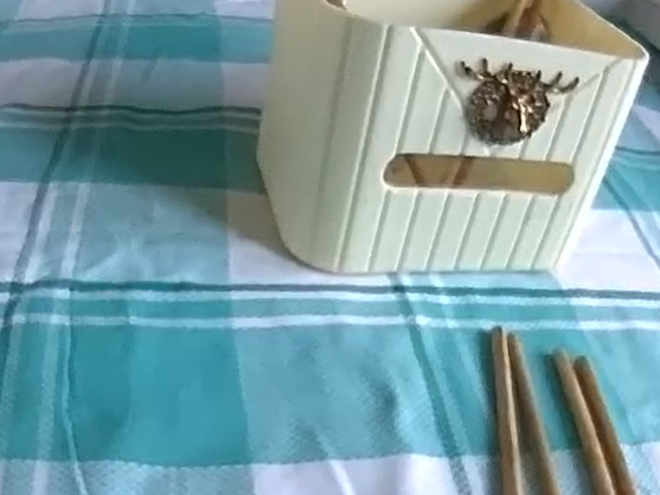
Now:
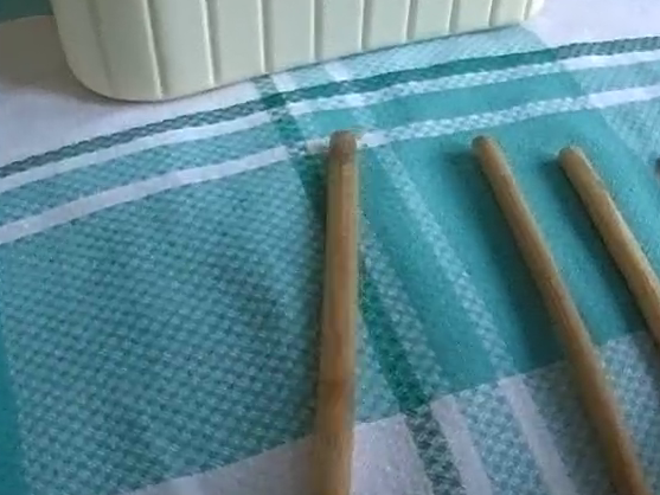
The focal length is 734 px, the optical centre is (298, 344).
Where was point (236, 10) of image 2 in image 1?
[392, 233]
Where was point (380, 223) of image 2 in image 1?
[449, 367]
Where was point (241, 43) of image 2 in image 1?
[389, 251]
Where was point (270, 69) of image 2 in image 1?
[399, 270]
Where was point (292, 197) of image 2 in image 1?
[405, 344]
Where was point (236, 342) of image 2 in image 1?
[368, 408]
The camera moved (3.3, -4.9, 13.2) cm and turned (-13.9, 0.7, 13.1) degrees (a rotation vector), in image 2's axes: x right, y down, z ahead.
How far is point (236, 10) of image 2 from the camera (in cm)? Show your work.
Same point in image 1: (392, 233)
Lens distortion: too large to triangulate
Depth ~ 17.3 cm
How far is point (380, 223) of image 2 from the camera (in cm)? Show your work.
Same point in image 1: (449, 367)
Lens distortion: small
Without the rotation = (449, 367) rotated by (13.9, -0.7, -13.1) degrees = (424, 153)
Disparity in y = 153 - 223 = -70 px
Pixels from centre = 153 - 344 = -191 px
Depth = (focal length * move down - pixels from centre * move ahead) / disparity = (734 * (-4.9) - (-191) * 13.2) / (-70) = (-3596.6 - (-2521.2)) / (-70) = -1075.4 / (-70) = 15.4 cm
